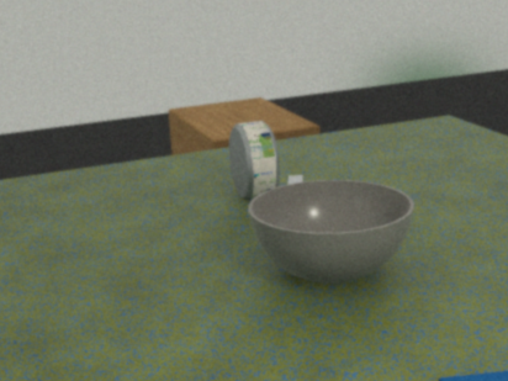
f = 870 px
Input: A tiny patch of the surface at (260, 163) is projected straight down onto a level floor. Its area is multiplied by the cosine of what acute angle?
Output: 78 deg.
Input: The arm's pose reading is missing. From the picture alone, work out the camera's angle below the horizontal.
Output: 18 deg.
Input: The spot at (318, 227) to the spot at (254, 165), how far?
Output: 5.2 inches.
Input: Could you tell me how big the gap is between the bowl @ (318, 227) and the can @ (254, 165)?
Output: 4.3 inches.
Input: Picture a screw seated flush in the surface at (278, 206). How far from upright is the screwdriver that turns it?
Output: 75 deg.
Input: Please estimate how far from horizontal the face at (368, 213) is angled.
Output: 65 deg.
